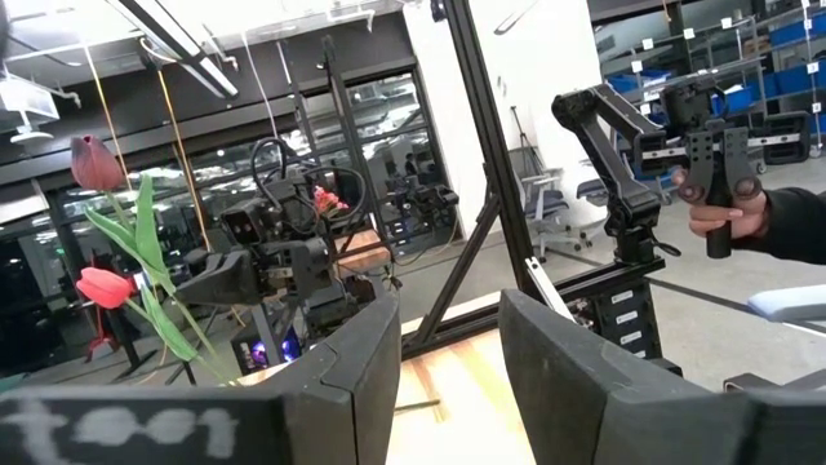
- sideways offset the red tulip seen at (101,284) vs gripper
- 32.5 cm left, roughly.
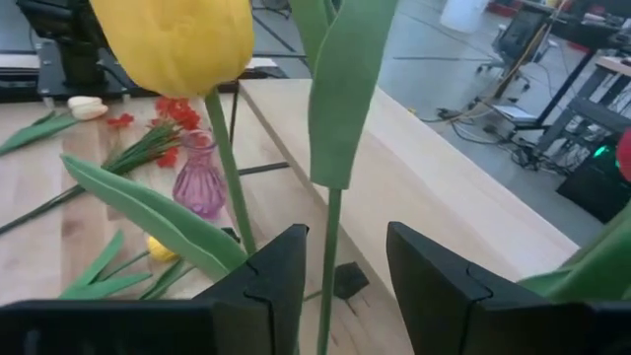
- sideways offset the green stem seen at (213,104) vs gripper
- 4.0 cm left, roughly.
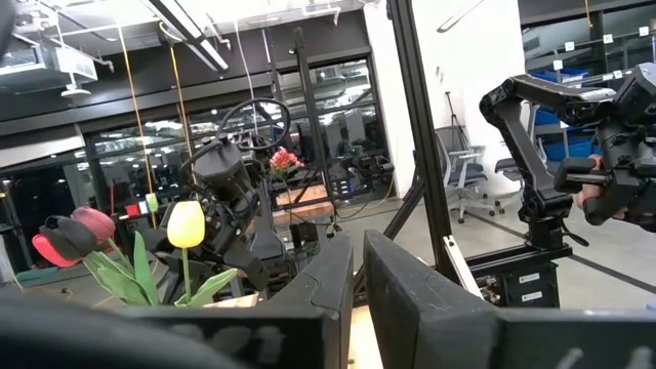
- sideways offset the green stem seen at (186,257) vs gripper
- 17.4 cm left, roughly.
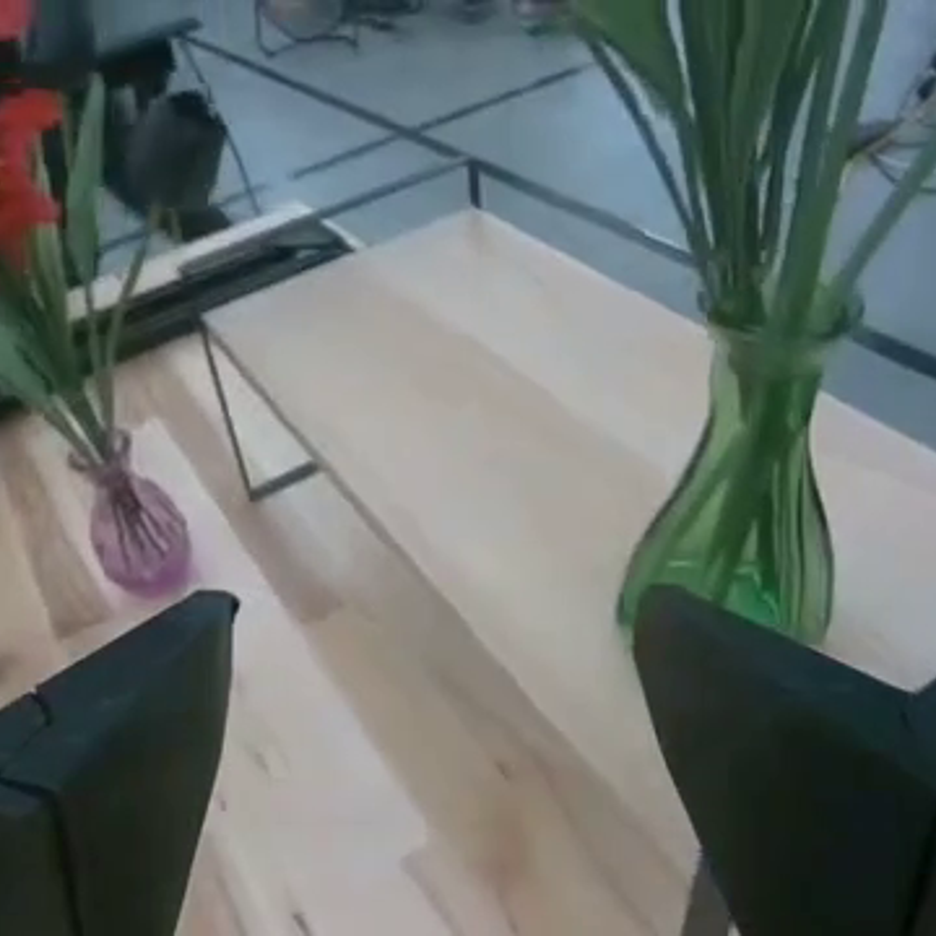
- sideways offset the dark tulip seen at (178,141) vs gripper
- 7.7 cm left, roughly.
